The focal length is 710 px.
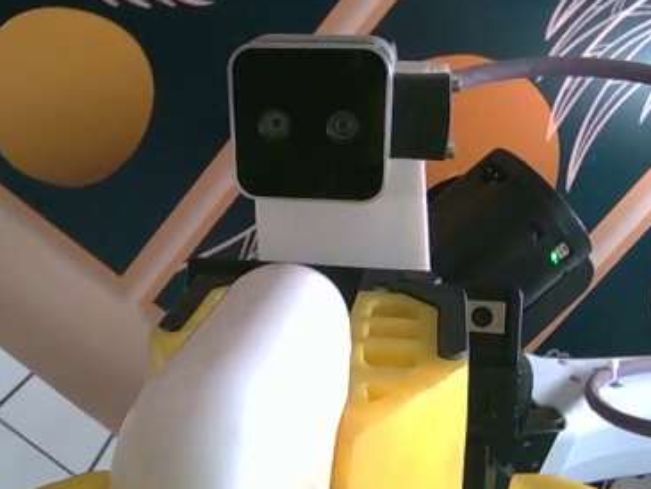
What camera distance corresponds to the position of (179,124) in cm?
71.4

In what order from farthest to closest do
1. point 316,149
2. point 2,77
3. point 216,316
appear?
point 2,77 > point 316,149 > point 216,316

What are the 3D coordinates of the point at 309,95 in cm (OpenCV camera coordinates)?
(-0.4, -3.8, 18.2)

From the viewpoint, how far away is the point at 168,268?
0.743 m

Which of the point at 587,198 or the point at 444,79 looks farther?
the point at 587,198

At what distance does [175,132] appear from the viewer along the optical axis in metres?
0.716

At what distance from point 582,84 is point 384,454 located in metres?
0.678

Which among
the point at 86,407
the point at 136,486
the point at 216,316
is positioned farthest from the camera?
the point at 86,407

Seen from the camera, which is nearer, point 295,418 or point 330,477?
point 295,418

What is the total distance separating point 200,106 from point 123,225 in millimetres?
148

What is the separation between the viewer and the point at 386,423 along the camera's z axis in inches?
4.64

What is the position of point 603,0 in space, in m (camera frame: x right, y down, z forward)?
(0.273, -0.239, 0.698)

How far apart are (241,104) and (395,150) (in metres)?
0.044

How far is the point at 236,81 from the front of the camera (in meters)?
0.183

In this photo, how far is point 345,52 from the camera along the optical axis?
0.177 metres

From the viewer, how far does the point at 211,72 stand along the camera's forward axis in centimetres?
70.4

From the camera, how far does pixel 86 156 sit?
717mm

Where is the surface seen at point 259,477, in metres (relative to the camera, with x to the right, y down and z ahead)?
(-0.007, 0.026, 0.079)

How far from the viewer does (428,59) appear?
70.6 cm

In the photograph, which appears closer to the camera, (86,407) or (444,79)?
(444,79)

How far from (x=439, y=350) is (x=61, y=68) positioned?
0.657 m

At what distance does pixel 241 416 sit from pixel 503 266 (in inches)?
7.79
